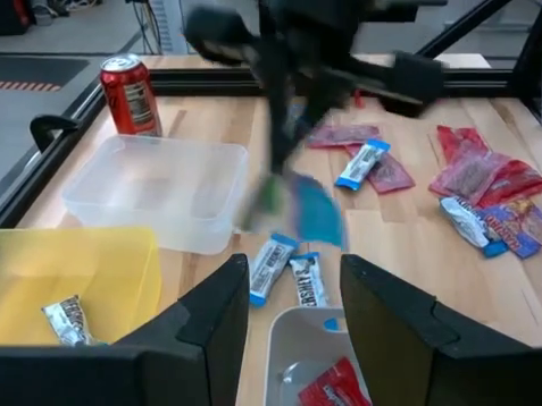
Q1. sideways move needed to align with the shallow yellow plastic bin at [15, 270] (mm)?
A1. left: 272 millimetres

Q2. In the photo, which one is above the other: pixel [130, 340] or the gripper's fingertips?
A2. the gripper's fingertips

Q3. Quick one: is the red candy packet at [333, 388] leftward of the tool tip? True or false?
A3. false

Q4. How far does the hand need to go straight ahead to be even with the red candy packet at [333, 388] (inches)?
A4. about 5.1 inches

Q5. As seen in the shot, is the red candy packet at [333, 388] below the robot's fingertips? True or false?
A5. true

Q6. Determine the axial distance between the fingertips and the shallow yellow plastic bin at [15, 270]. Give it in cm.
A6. about 24.2 centimetres

